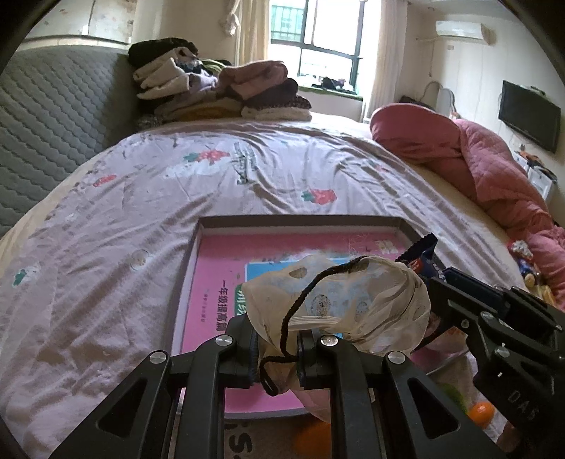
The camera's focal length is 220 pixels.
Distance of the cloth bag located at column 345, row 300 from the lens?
0.089 m
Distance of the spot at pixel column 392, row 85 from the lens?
2.046 m
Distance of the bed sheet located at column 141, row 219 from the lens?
0.288 m
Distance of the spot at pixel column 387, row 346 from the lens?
0.082 m
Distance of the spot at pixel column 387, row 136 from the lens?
0.707 m
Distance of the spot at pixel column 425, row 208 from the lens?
0.407 m
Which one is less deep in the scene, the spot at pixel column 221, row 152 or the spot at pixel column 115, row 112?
The spot at pixel column 221, row 152
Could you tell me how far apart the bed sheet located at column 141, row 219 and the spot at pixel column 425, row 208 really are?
0.557 m
